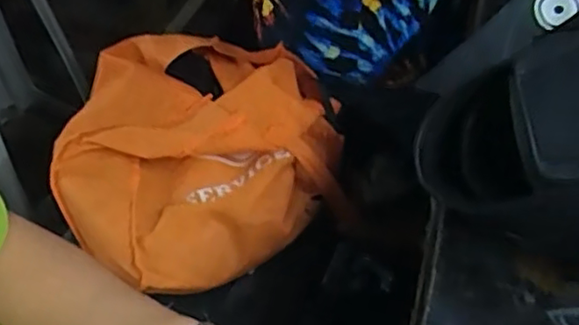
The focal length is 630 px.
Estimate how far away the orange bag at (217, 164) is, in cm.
71.1
